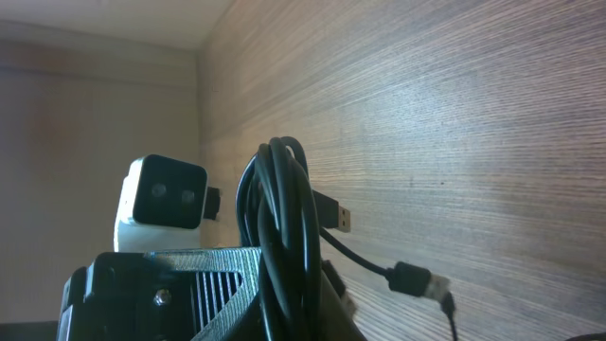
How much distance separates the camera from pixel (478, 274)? 0.258 meters
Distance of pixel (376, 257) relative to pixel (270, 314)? 0.314 meters
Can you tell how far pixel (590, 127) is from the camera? 0.194 meters
